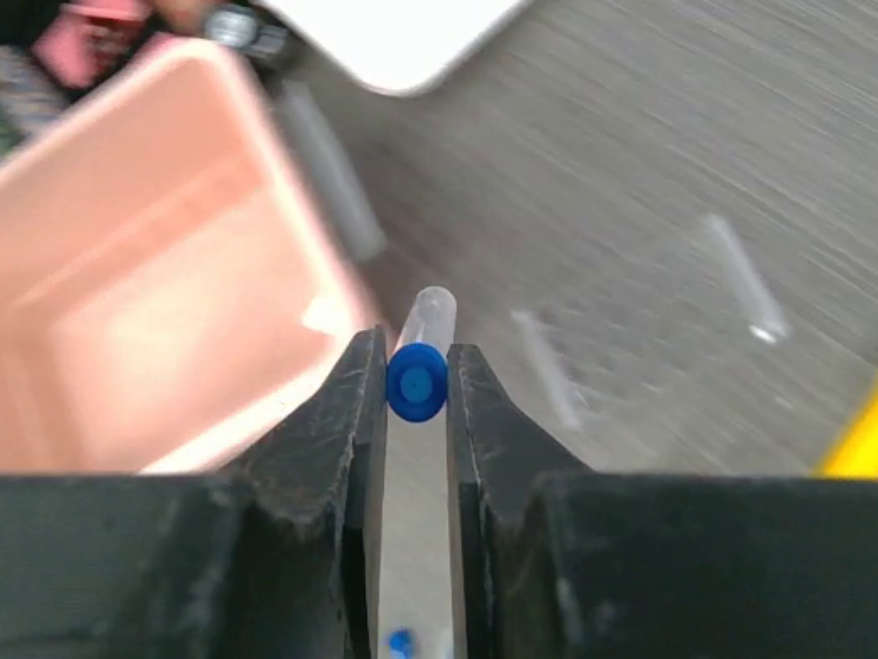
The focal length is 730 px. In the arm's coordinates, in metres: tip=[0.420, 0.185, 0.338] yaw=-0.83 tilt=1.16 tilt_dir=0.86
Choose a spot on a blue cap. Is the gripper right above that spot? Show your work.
Blue cap: at (417, 373)
Going straight down, the gripper lands at: (561, 426)
Gap right in the image ≈ 0.006 m (measured in the arm's xy plane; from this camera angle, the point appears left of the landing spot)
Gap up in the image ≈ -0.007 m (measured in the arm's xy plane; from this camera angle, the point appears above the landing spot)
Image right, in the arm's axes = (cos(yaw), sin(yaw)) = (cos(-0.83), sin(-0.83)) = (0.675, -0.738)
Image up, in the arm's axes = (-sin(yaw), cos(yaw)) = (0.738, 0.675)
Move = gap right × image right + gap up × image up = 0.006 × (0.675, -0.738) + (-0.007) × (0.738, 0.675) = (-0.001, -0.009) m
Target = tip + move = (0.420, 0.185) + (-0.001, -0.009) = (0.419, 0.176) m
Length of the move = √((-0.001)² + (-0.009)²) = 0.009 m
Lined up (within 0.02 m)? 0.009 < 0.02, so yes
